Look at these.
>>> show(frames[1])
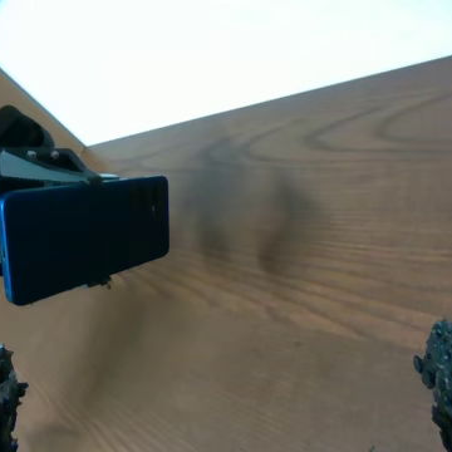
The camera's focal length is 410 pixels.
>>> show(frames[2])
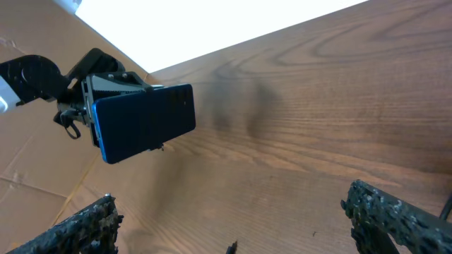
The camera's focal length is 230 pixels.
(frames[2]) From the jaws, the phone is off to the left as seen in the photo.
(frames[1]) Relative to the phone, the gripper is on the right.
